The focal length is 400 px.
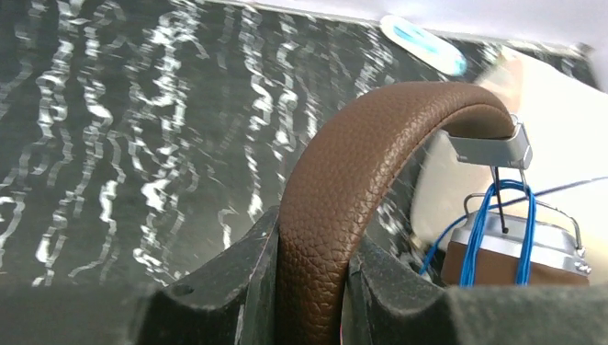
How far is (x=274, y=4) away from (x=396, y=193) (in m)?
0.388

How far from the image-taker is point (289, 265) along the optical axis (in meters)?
0.099

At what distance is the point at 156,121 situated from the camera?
54.0 cm

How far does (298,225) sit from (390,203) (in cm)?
48.6

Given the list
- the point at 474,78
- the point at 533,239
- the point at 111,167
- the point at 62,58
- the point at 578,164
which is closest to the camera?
the point at 533,239

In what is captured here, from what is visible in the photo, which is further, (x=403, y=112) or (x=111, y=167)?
(x=111, y=167)

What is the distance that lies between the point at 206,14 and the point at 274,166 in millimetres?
288

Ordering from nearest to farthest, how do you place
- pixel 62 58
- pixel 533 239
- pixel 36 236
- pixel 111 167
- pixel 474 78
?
1. pixel 533 239
2. pixel 36 236
3. pixel 111 167
4. pixel 62 58
5. pixel 474 78

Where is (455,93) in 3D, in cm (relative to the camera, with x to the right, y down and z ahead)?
(4.6, -2.4, 11.8)

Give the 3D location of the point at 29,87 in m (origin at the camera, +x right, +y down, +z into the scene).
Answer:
(-0.355, -0.110, 0.519)

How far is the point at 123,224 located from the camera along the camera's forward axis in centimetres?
47.2

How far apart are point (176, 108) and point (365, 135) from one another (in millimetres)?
496

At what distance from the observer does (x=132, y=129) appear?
0.528m

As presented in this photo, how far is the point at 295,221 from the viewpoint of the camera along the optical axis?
10.2 centimetres

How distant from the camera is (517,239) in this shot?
20.8 centimetres

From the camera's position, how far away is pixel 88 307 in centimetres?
3.2

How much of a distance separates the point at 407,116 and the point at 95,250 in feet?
1.466

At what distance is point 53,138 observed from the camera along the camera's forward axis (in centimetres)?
49.7

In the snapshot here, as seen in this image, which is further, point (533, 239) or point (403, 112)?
point (533, 239)

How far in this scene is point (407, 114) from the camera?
0.108 m

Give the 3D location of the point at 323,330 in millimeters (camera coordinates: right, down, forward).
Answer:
(5, 38, 97)

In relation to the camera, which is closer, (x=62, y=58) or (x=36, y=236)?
(x=36, y=236)

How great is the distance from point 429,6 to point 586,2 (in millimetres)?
315
